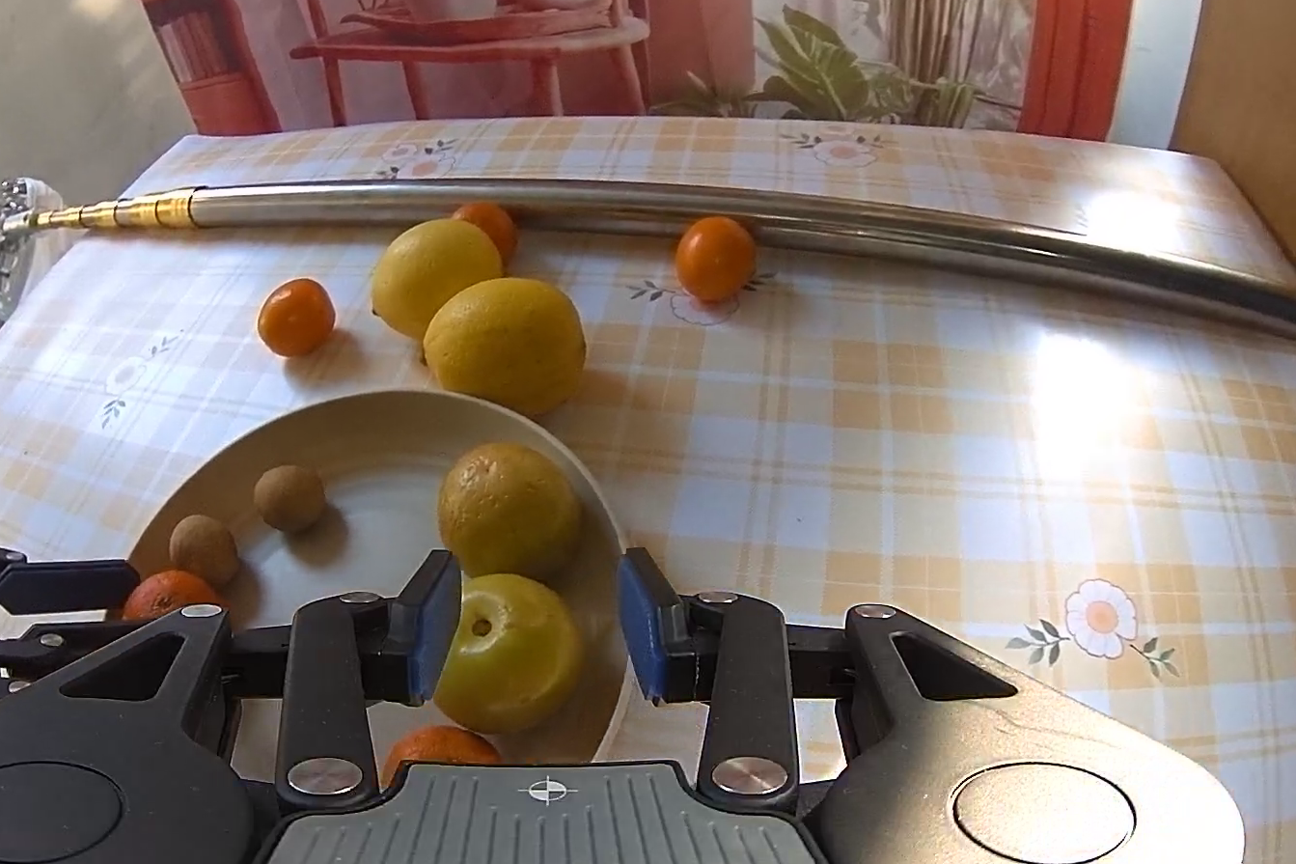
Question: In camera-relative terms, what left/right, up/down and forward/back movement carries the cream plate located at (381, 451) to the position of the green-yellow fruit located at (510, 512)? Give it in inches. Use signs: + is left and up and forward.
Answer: [-2.1, -0.5, -2.6]

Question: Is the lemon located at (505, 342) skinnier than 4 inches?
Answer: yes

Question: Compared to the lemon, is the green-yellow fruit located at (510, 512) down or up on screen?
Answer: down

